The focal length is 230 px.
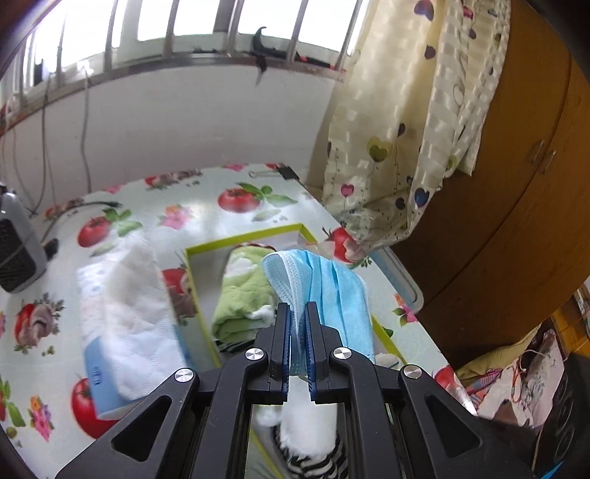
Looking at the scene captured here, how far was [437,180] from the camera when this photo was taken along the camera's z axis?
0.431 m

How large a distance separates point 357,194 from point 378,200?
0.247 feet

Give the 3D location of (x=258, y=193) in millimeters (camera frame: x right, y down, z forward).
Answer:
(-59, -95, 371)

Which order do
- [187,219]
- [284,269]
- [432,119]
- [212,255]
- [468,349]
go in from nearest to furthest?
[284,269]
[212,255]
[187,219]
[432,119]
[468,349]

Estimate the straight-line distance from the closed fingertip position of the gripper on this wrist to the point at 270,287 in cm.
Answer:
5.6

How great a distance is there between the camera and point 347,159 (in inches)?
22.40

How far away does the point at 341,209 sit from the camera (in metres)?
0.634

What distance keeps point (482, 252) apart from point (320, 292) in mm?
853

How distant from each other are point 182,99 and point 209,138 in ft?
0.398

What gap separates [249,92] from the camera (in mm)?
414

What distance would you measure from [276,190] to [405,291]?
597 mm

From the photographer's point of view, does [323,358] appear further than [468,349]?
No

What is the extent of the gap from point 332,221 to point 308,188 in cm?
35.4

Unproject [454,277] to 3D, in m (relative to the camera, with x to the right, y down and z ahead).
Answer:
(0.660, 0.112, 0.759)

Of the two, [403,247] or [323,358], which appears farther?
[403,247]

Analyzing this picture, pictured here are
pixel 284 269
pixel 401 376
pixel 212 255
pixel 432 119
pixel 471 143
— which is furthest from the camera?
pixel 471 143

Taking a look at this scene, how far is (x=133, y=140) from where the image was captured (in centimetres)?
37.2

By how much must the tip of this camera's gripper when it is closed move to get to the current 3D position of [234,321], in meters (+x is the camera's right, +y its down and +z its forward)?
(-0.044, 0.018, 0.029)

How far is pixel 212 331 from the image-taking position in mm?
161

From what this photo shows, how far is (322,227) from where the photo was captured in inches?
13.39

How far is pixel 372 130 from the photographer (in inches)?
19.21

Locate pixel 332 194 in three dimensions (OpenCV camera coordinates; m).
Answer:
(0.108, -0.155, 0.615)

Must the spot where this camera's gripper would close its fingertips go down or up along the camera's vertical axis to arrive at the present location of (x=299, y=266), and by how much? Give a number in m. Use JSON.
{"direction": "up", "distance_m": 0.026}

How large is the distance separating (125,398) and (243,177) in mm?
381

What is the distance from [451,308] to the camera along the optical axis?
2.575ft

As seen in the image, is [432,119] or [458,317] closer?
[432,119]

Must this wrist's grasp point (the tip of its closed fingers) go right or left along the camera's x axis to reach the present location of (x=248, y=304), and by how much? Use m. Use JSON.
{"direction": "left", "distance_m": 0.034}
